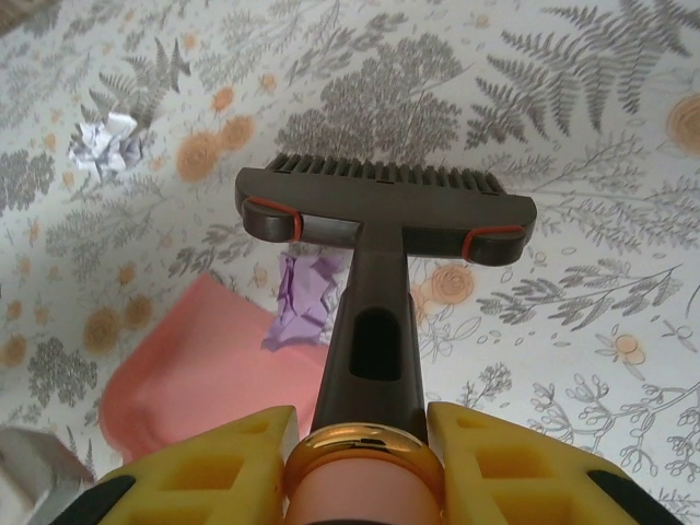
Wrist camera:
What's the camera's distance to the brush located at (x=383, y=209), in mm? It's roughly 183 millimeters from the lens.
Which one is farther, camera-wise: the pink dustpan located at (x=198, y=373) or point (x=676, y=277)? The pink dustpan located at (x=198, y=373) is more distant.
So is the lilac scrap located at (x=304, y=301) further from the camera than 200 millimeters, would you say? yes
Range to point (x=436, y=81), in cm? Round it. 31 centimeters or so.
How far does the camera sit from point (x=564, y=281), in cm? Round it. That's 26 centimeters.
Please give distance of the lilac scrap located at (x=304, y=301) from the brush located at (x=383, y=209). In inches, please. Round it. Roughly 6 inches.
